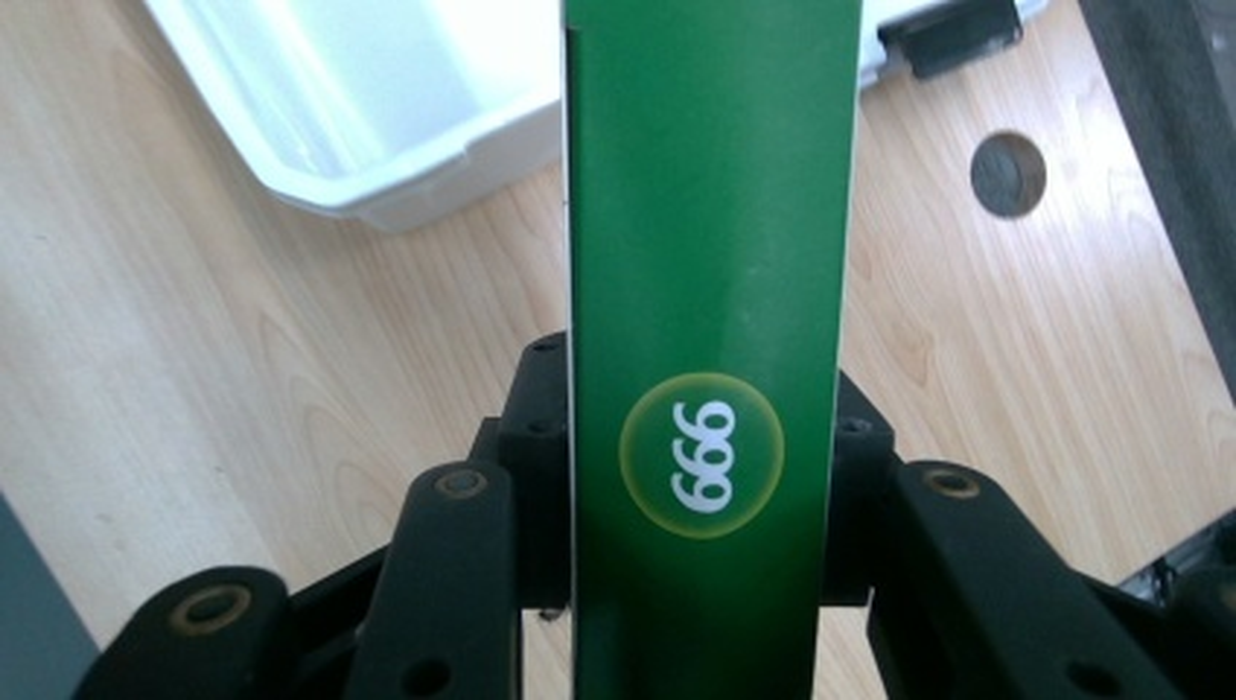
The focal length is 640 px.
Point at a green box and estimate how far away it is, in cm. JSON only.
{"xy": [709, 80], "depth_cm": 6.3}
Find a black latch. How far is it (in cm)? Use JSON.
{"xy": [963, 30], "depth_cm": 30.4}
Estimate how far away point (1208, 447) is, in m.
0.387
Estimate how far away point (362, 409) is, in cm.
29.5
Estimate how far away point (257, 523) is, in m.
0.287
